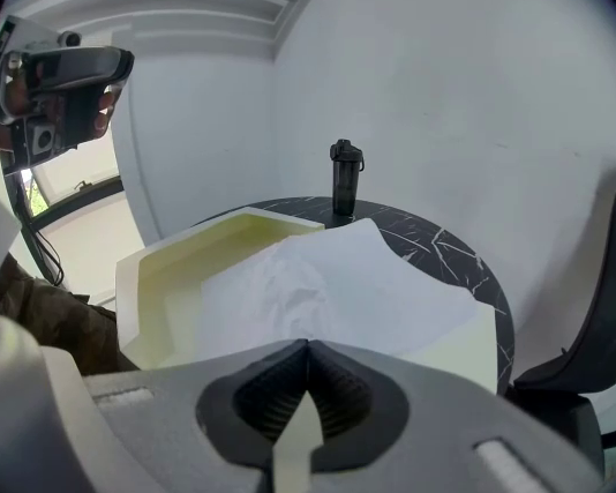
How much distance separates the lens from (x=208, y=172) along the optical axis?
1.01 m

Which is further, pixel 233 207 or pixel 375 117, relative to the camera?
pixel 233 207

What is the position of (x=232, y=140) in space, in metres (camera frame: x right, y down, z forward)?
(-0.503, -0.725, 1.032)

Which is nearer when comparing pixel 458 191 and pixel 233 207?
pixel 458 191

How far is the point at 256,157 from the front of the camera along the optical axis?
1.18m

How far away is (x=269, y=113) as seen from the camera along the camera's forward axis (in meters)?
1.10

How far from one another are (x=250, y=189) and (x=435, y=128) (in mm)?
1174

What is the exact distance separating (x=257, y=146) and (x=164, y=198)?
0.73 metres

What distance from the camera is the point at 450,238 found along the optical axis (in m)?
0.42

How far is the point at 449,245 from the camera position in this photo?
39.0 centimetres

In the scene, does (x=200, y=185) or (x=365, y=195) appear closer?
(x=365, y=195)

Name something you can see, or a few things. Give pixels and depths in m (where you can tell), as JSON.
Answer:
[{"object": "sheet", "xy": [325, 294]}, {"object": "black bottle", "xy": [346, 177], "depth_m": 0.498}, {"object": "tray", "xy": [162, 288]}]

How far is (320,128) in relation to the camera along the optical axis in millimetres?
902

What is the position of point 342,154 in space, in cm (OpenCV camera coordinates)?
(9.6, -25.9, 45.8)

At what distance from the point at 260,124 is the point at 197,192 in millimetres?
652

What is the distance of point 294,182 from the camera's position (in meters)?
1.25

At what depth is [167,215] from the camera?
36.84 inches

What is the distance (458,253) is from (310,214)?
44.3 centimetres
